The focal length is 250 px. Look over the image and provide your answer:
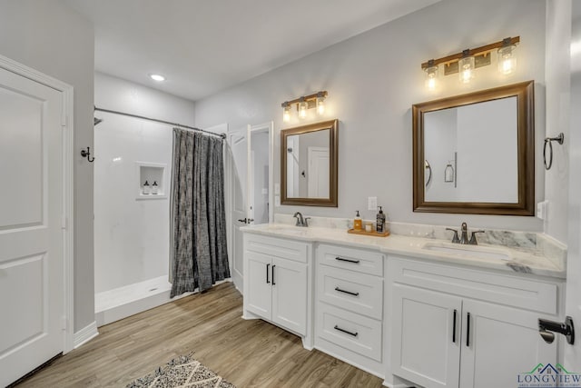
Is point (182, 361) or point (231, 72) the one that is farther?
point (231, 72)

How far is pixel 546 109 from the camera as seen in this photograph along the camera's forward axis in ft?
5.05

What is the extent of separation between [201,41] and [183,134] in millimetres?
1086

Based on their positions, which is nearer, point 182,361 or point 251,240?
point 182,361

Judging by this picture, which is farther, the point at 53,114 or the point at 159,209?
the point at 159,209

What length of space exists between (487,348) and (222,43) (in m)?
3.10

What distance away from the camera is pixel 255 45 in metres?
2.51

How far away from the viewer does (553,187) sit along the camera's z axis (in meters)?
1.37

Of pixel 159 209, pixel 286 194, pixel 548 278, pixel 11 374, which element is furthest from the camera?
pixel 159 209

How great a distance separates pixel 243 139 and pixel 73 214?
1.82 meters

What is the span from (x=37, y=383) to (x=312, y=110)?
10.1ft

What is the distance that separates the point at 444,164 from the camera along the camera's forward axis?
6.25ft

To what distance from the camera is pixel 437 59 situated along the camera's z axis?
6.20 feet

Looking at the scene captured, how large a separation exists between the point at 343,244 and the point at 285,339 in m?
1.04

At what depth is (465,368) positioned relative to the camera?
1365mm

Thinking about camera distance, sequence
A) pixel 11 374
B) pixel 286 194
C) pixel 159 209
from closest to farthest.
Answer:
pixel 11 374 < pixel 286 194 < pixel 159 209

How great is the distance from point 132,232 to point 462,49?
3958 millimetres

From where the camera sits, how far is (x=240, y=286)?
3166 mm

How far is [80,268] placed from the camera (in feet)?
6.84

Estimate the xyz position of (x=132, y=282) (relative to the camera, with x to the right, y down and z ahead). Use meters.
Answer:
(-2.06, 1.14, 3.22)

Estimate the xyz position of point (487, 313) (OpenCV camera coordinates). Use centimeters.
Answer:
(104, 63, 131)

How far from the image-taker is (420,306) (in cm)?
151

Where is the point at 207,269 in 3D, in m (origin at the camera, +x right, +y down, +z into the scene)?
(-1.09, 0.99, 3.25)
